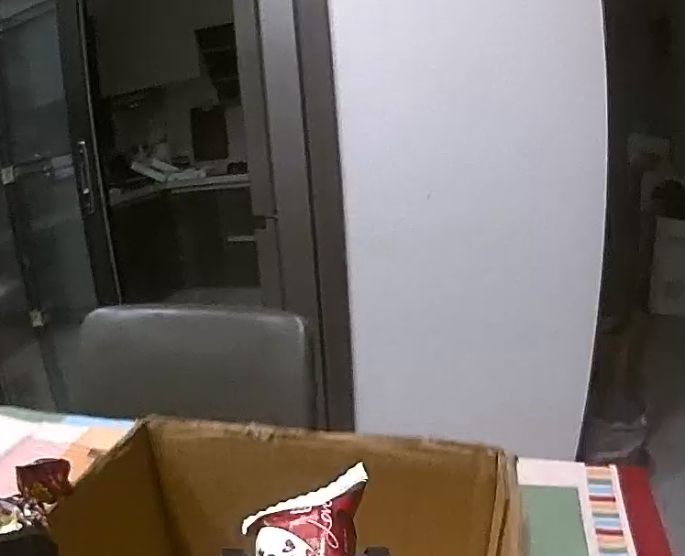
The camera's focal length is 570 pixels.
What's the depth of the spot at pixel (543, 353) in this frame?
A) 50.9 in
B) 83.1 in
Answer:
A
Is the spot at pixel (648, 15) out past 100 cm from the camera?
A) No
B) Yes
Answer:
B
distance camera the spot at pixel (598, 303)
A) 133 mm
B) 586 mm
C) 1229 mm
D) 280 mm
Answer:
C
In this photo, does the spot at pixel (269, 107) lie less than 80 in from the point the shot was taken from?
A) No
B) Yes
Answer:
B
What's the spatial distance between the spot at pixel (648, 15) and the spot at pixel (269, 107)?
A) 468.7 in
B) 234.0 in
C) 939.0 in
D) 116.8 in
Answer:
D
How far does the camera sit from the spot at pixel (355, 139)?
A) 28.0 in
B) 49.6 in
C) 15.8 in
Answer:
B
